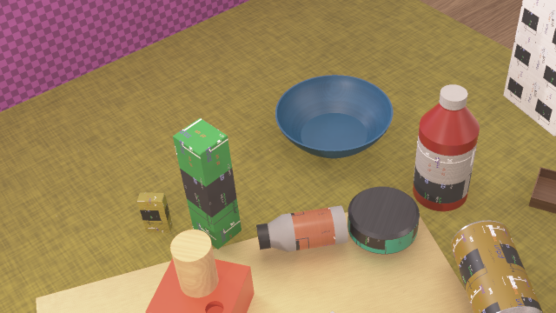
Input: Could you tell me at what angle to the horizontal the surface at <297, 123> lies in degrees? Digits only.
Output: 46
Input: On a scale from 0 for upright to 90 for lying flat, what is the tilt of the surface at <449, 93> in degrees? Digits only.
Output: 90
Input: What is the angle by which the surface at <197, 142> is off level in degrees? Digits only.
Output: 0
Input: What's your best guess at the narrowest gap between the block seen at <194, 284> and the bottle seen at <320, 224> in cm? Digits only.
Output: 4.9
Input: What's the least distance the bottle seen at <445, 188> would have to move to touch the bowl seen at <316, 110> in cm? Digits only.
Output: 5.8
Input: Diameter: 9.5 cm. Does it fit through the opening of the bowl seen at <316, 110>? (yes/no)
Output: Yes
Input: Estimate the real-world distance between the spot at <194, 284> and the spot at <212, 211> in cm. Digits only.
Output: 10.7
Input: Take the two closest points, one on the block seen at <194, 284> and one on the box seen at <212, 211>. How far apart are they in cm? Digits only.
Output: 4.9
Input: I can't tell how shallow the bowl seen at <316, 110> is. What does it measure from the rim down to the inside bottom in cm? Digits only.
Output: 4.3
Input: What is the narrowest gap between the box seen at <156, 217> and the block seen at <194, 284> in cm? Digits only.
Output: 7.3
